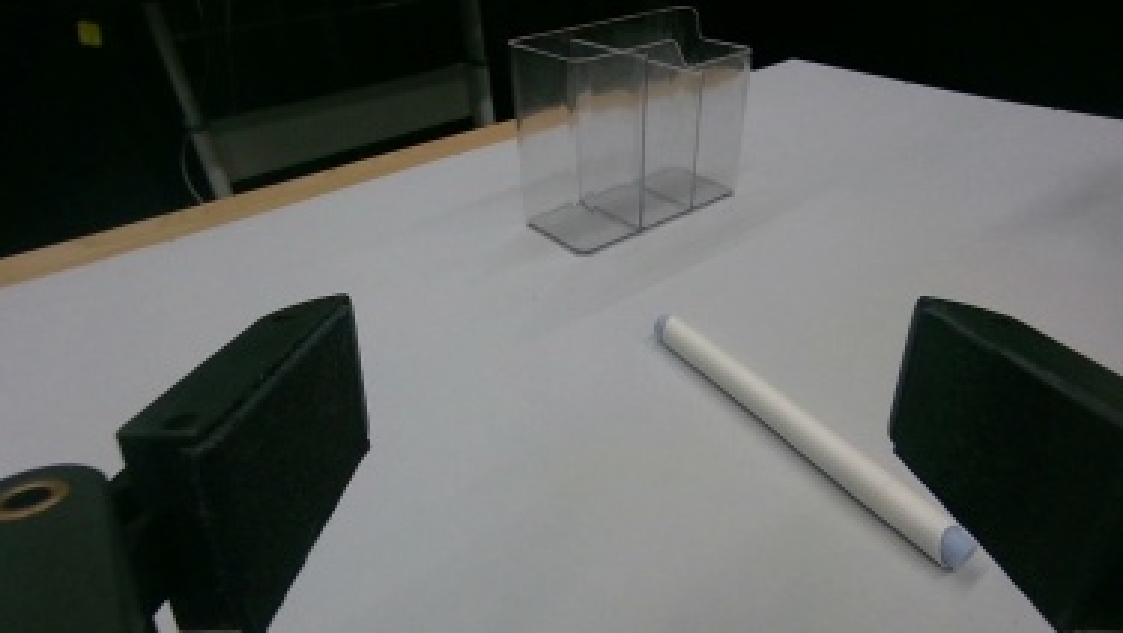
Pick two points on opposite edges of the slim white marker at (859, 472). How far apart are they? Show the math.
Real size: about 14.3 cm
Edges: (665, 317), (966, 557)
Size in the image = sqrt((966 - 665)^2 + (557 - 317)^2) = 385 px
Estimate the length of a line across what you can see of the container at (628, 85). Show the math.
Real size: about 13.1 cm
Edges: (522, 151), (742, 108)
Size in the image = sqrt((742 - 522)^2 + (151 - 108)^2) = 224 px
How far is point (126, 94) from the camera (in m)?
1.491
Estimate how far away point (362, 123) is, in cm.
177.4
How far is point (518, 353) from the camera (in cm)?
29.1
